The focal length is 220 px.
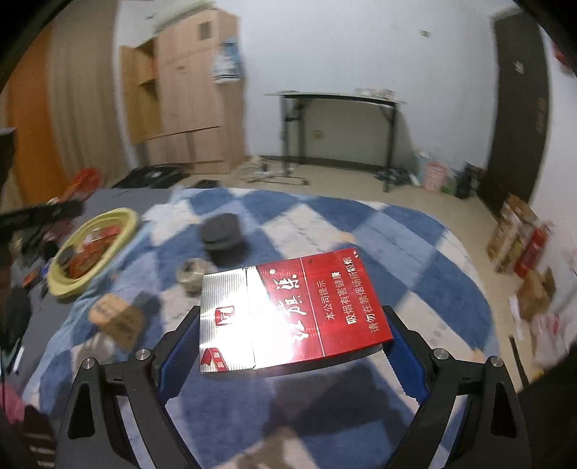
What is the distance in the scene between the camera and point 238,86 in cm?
166.1

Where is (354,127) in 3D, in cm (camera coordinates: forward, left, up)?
(172.5, -56.2, 103.8)

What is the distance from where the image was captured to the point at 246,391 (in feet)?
0.613

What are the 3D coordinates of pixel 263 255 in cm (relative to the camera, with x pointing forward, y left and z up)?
(34.2, 4.2, -1.5)

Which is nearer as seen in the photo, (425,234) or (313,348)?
(313,348)

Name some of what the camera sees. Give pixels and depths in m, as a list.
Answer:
- dark round container (221, 234): 0.308 m
- brown flat box (115, 318): 0.253 m
- red-and-silver cigarette pack (289, 314): 0.098 m

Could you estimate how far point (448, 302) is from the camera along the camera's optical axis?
0.775 feet

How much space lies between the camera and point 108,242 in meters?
0.362

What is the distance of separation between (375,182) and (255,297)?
1.837 m

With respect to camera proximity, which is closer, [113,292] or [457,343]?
[457,343]

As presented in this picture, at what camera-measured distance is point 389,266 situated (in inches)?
11.85

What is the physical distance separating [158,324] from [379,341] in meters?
0.279

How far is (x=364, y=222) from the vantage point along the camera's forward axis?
38.2cm

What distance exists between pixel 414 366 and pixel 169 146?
240.5 cm

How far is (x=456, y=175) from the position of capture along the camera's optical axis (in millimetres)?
1472

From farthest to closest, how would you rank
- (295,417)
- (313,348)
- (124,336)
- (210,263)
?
(210,263), (124,336), (295,417), (313,348)

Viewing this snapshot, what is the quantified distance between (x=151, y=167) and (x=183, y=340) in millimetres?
2400

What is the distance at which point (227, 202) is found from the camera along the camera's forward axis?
470 mm
